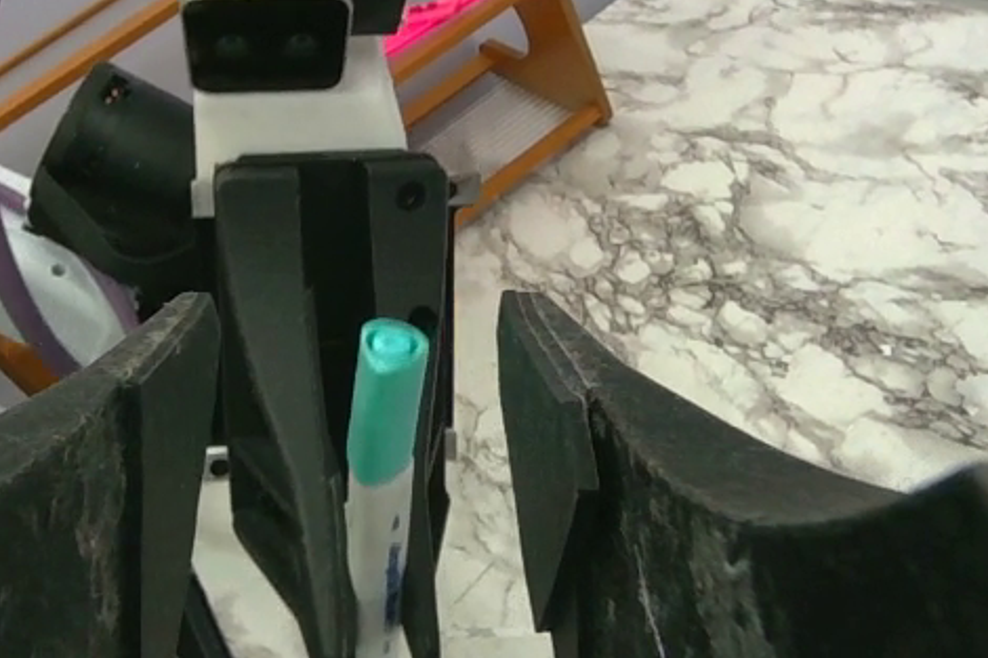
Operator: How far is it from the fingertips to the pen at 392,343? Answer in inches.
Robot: 0.5 inches
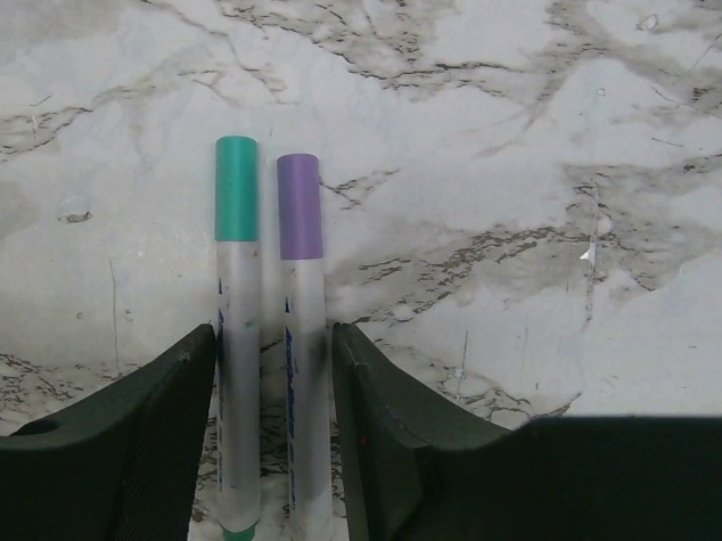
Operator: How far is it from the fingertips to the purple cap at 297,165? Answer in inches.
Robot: 2.0 inches
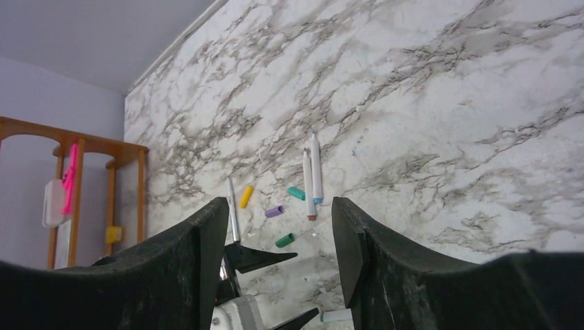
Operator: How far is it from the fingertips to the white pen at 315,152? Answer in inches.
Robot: 12.0 inches
